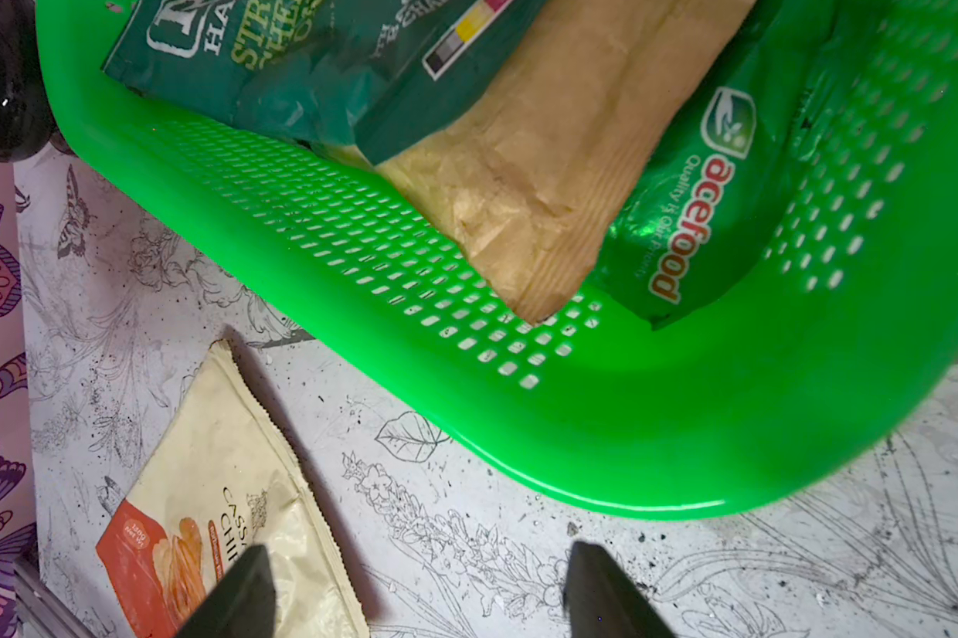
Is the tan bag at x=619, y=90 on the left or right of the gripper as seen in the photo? right
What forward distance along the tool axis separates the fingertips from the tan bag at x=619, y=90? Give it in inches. 3.8
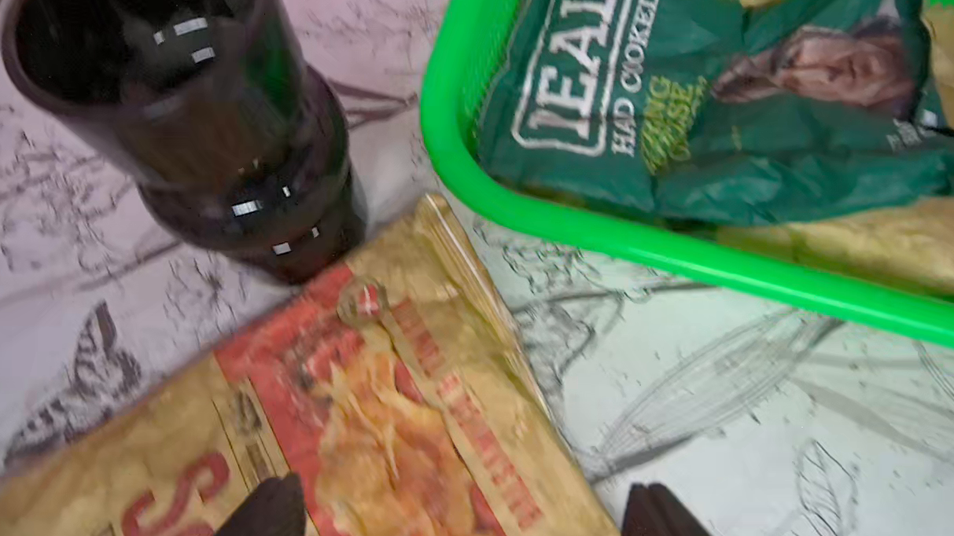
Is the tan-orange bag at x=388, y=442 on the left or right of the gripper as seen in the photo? left
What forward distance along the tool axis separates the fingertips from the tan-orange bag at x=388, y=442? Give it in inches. 5.2
